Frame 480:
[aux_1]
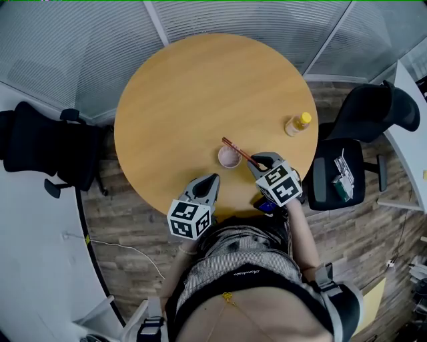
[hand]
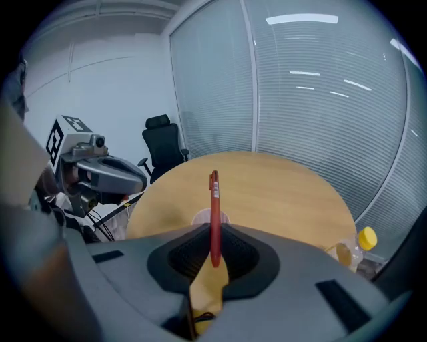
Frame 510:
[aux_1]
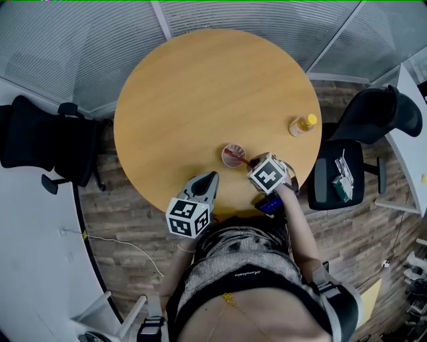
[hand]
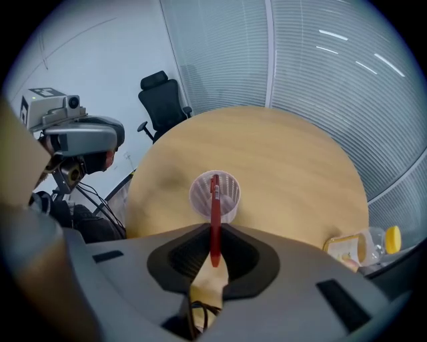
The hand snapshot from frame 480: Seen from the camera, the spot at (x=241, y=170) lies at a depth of twenty-two inches.
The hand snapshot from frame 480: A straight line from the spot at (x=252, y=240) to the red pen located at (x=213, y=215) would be three inches long.
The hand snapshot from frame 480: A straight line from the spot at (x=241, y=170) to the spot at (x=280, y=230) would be fifteen inches long.
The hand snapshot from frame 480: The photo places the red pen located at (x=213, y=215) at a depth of five inches.
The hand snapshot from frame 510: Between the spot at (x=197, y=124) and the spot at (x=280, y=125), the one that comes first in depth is the spot at (x=280, y=125).
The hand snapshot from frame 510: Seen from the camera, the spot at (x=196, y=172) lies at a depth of twelve inches.
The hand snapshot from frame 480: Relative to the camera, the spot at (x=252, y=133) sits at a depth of thirty inches.
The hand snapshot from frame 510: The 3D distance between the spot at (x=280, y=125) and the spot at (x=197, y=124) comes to seventeen inches.
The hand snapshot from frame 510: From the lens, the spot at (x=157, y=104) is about forty-one inches away.
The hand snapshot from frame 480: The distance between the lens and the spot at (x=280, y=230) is ten inches.
